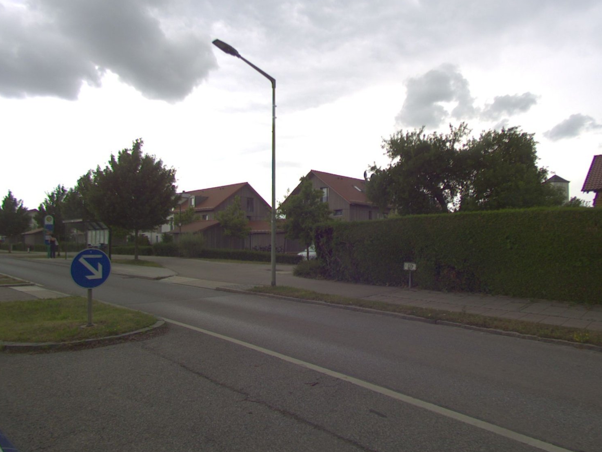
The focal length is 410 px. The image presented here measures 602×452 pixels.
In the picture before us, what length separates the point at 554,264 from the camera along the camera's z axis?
876 cm

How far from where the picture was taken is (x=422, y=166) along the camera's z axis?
16562 mm

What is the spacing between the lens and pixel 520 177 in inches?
607

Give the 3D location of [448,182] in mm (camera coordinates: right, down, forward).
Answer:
(6260, -1795, 17146)

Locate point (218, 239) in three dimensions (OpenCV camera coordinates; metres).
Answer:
(-7.37, 1.15, 36.66)

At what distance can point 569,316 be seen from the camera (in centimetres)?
811

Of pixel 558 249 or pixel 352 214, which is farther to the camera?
pixel 352 214

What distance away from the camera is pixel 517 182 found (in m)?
14.2

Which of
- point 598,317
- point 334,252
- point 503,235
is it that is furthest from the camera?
point 334,252

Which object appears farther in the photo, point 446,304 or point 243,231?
point 243,231

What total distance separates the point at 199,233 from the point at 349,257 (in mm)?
23975

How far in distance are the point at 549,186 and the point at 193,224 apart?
31.8 m

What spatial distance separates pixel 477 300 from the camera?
9.81 meters

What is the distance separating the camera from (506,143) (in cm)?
1806

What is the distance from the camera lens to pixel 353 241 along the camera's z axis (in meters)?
12.6

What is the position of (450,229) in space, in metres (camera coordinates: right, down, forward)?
(3.87, 0.08, 10.42)

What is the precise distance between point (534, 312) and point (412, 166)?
11172 millimetres

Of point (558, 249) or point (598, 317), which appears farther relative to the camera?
point (558, 249)

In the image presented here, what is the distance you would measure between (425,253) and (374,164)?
9.47m

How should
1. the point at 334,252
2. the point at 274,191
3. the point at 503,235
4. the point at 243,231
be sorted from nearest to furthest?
1. the point at 503,235
2. the point at 274,191
3. the point at 334,252
4. the point at 243,231

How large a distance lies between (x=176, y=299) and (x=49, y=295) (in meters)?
3.47

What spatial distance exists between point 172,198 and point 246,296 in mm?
15219

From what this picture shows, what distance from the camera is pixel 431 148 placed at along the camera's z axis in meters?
17.2
